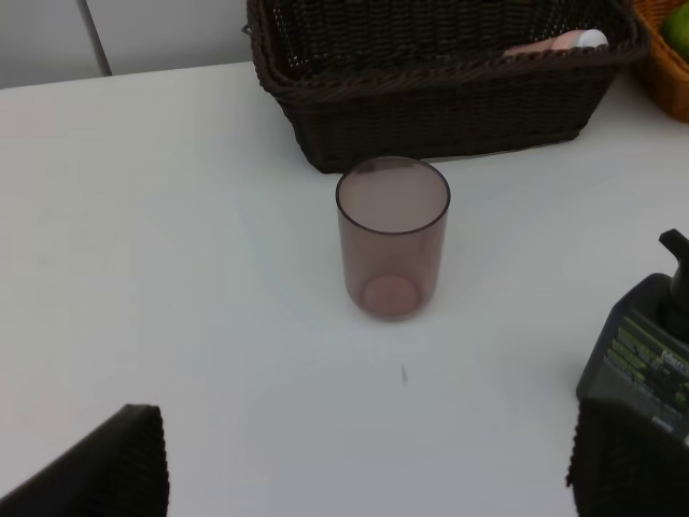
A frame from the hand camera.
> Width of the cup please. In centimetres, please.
6.3
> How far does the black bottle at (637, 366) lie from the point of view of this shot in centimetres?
34.8
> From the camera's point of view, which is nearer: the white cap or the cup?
cup
